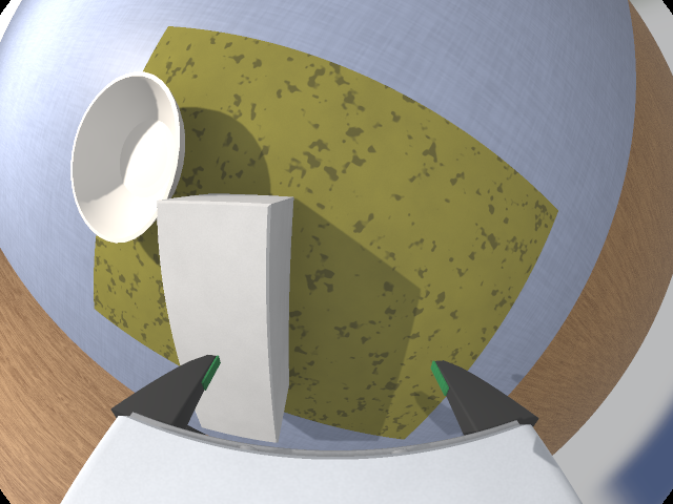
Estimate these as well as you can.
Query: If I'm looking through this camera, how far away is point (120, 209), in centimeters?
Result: 14.8
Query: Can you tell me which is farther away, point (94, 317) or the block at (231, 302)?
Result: point (94, 317)
